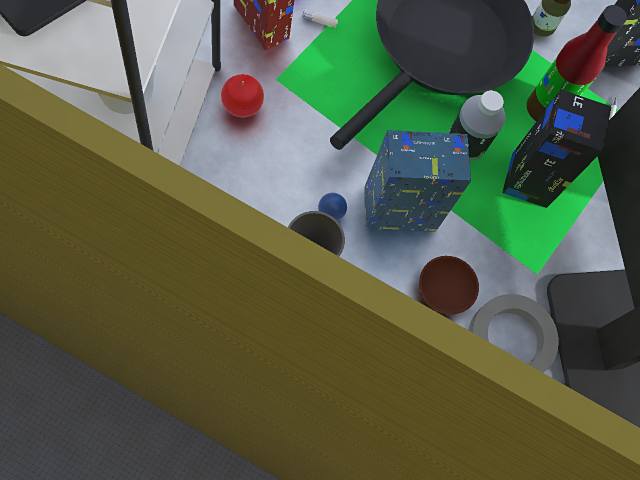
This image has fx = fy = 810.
Seen from the camera, the box at (557, 148) lies at a depth of 101.2 centimeters.
Seen from the camera, the pan at (447, 49) lies at a depth of 122.8 centimeters.
Seen from the camera, the bottle at (577, 61) lies at a depth of 106.6 centimeters.
Seen from the camera, pixel (618, 355) lies at a depth of 103.6 centimeters.
